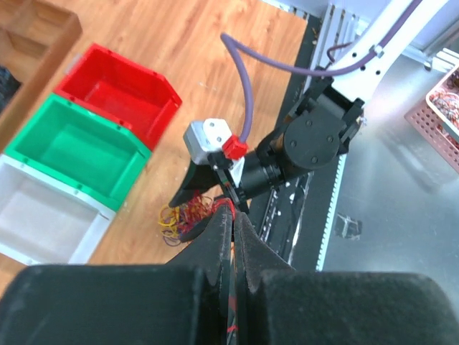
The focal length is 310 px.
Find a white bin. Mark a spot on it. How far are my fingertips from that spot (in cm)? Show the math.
Where the fingertips would meet: pixel (232, 214), depth ≈ 14.9 cm
White bin: pixel (30, 217), depth ≈ 50.7 cm
Forward = object depth − fingertip depth = 50.7 − 14.9 = 35.8 cm
Right of the fingertips ≈ -33.5 cm
Down from the fingertips ≈ 5.0 cm
Distance = √(forward² + right² + down²) = √(35.8² + (-33.5)² + 5.0²) = 49.3 cm
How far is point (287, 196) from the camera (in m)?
0.61
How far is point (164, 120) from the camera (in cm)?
58.0
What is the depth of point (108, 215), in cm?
49.7
